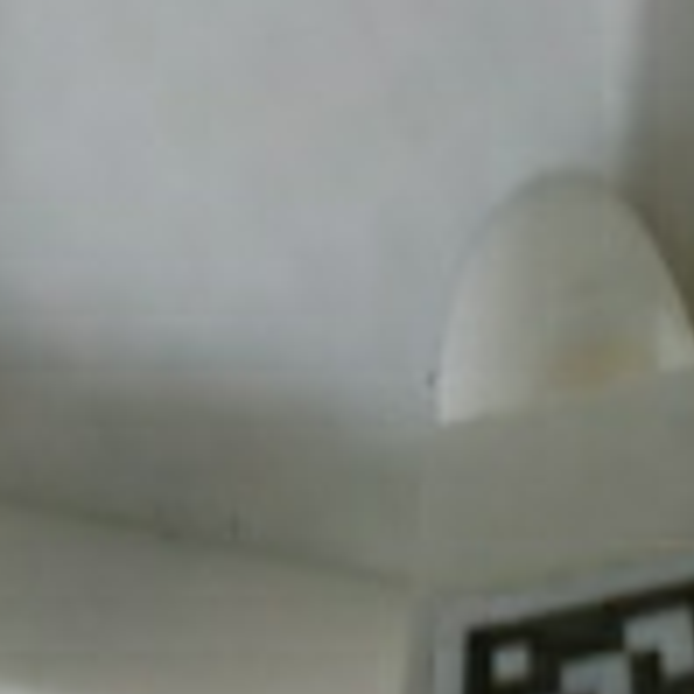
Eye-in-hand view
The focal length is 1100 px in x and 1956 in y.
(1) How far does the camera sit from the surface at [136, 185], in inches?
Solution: 5 in
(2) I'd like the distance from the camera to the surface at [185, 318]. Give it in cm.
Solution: 14 cm
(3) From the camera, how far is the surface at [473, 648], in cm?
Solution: 8 cm
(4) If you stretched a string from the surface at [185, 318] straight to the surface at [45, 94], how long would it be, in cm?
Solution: 2 cm
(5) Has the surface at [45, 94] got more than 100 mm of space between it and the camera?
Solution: Yes
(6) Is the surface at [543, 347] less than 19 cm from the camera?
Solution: Yes
